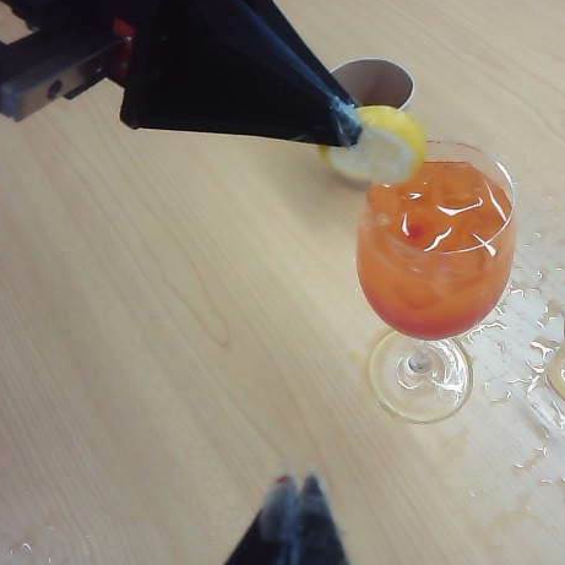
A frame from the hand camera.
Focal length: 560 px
Query: The lemon slice — how much sideways and how much up or down to line up?
Result: 2.0 cm to the right and 0.5 cm up.
Query: How far do I need to slide sideways to line up with the paper cup?
Result: 1.8 cm to the right.
Query: What is the projected distance from the fingertips to the paper cup along the approach direction?
Result: 42.3 cm.
Query: Would a 30 cm advance of the TCP along its approach vector fall short of the lemon slice?
Result: No.
